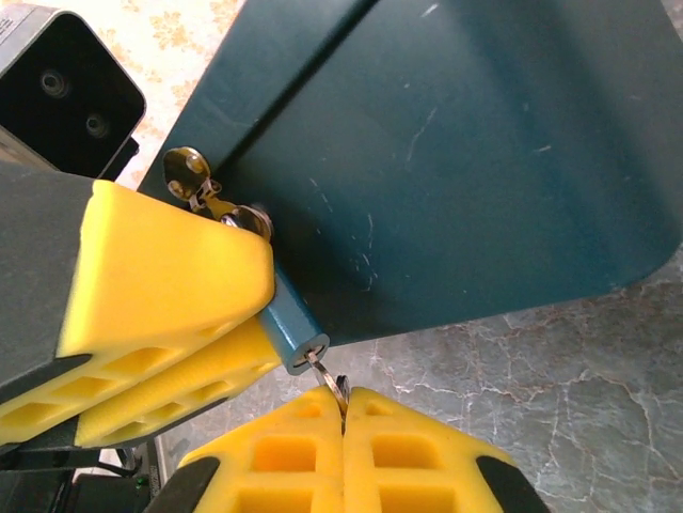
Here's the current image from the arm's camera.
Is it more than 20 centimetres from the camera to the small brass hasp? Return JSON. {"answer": false}
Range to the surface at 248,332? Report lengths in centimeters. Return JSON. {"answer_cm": 10.0}
